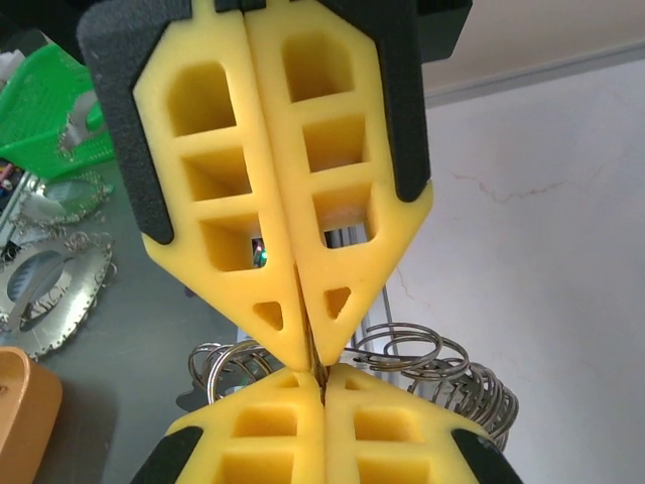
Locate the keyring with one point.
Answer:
(403,357)

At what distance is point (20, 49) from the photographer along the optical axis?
102.6 centimetres

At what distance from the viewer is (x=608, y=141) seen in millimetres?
487

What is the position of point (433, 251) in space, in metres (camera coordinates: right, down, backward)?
(0.130, 0.011, -0.453)

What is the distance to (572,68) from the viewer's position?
1.979ft

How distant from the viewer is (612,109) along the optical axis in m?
0.515

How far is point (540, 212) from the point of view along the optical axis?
45.0 cm

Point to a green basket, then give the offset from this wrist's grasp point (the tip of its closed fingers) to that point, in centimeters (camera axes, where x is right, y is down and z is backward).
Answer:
(46, 111), offset (-57.3, -30.6, -72.5)

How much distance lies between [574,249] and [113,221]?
2.044ft

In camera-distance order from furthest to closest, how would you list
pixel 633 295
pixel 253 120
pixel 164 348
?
pixel 164 348, pixel 633 295, pixel 253 120

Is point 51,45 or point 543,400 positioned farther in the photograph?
point 51,45

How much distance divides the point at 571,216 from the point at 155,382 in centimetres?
49.9

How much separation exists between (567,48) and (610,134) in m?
0.252

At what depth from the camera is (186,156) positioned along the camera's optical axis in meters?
0.063

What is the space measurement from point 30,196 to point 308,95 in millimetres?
818

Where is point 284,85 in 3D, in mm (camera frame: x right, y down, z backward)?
(-6, -24, -61)

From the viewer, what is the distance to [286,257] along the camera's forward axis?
0.067 m

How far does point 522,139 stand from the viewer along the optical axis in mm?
520

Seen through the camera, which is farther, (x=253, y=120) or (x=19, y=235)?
(x=19, y=235)
